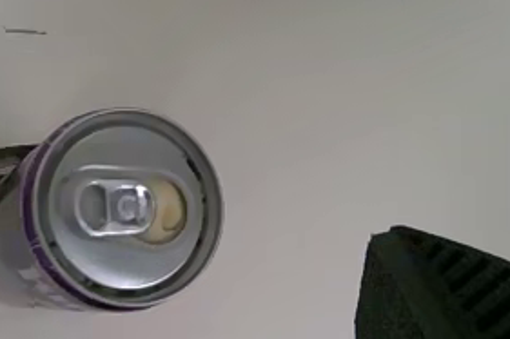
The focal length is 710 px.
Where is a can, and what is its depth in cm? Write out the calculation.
Location: (104, 220)
Endpoints: (92, 113), (92, 309)
Span in the image = 309 - 113 = 196 px
Real span ≈ 5.3 cm
Depth = focal length · real span / span in the image = 710 · 5.3 / 196 = 19.2 cm
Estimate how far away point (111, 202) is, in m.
0.193
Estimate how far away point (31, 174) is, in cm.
19.0
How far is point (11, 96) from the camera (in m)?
0.345
